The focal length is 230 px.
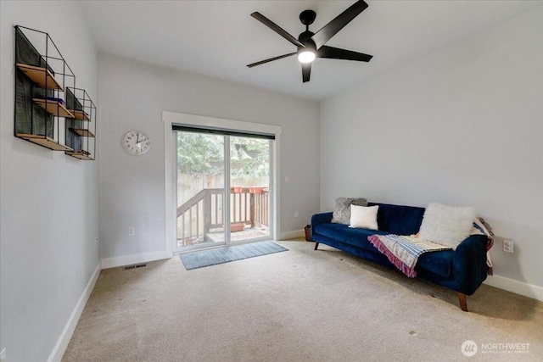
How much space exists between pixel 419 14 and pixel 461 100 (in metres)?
1.13

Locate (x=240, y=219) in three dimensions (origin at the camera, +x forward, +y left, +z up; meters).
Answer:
(4.21, 0.56, -0.69)

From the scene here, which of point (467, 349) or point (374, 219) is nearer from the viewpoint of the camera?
point (467, 349)

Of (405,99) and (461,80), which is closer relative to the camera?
(461,80)

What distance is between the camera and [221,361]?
1469mm

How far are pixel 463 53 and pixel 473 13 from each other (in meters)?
0.53

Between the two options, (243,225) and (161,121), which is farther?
(243,225)

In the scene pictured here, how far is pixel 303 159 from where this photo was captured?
460cm

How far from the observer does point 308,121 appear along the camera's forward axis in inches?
184

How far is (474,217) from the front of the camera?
2314mm

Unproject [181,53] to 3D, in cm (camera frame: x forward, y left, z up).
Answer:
(299, 117, 165)

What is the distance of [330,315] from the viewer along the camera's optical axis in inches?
76.2

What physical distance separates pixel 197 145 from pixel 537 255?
4.22 m

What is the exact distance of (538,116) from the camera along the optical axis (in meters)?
2.19

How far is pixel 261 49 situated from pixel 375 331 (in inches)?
124

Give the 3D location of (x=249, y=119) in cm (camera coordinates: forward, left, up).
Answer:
(402, 39, 106)

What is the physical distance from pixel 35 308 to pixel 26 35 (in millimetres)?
1423

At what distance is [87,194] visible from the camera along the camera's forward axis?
7.76ft

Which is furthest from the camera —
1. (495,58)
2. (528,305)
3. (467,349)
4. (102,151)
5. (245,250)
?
(245,250)

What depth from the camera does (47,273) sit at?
136 centimetres

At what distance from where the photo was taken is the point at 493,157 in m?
2.47

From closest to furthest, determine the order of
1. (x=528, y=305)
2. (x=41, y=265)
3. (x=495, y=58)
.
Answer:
(x=41, y=265)
(x=528, y=305)
(x=495, y=58)

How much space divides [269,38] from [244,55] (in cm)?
48
